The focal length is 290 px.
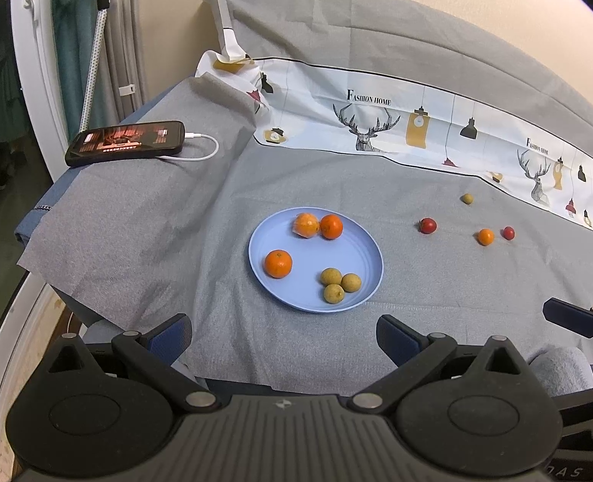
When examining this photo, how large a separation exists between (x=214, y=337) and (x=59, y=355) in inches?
10.72

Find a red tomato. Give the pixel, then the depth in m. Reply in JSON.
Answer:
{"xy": [428, 225], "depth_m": 0.492}

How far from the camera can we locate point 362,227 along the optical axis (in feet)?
1.48

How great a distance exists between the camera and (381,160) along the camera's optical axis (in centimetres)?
64.2

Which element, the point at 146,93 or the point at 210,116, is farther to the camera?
the point at 146,93

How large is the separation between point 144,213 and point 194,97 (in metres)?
0.27

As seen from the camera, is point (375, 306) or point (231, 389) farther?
point (375, 306)

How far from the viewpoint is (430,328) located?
1.188 ft

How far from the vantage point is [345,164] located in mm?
616

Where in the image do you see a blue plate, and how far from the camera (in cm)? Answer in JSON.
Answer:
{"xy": [363, 256], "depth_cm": 43.0}

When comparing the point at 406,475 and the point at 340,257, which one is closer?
the point at 406,475

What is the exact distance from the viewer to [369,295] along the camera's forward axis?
1.212ft

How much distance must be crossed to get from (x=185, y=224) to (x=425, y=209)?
463 mm

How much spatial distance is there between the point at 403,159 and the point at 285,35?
1.419 feet

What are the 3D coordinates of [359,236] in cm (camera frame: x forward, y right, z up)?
(44.8, 10.1, 0.7)

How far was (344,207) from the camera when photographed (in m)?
0.52

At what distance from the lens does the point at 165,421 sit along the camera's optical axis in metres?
0.05

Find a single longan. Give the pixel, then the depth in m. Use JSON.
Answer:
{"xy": [467, 199], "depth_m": 0.580}

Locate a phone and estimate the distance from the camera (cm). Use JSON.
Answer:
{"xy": [126, 143], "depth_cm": 29.5}

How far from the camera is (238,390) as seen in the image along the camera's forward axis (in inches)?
11.57

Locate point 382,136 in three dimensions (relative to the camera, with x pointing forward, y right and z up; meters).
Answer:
(0.722, 0.238, 0.288)

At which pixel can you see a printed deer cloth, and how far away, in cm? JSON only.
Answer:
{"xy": [409, 126], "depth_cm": 70.2}
